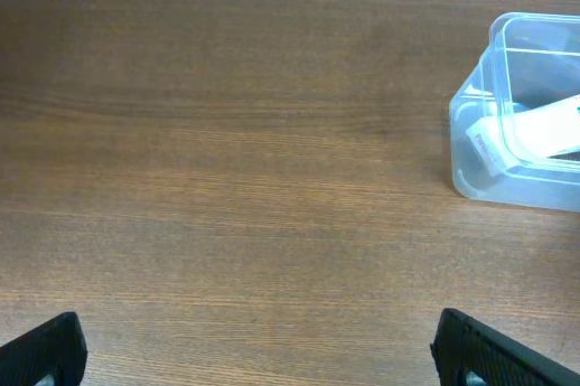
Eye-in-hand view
How far is the container located at (475, 134) from my fingertips? In inches, please. 11.8 inches
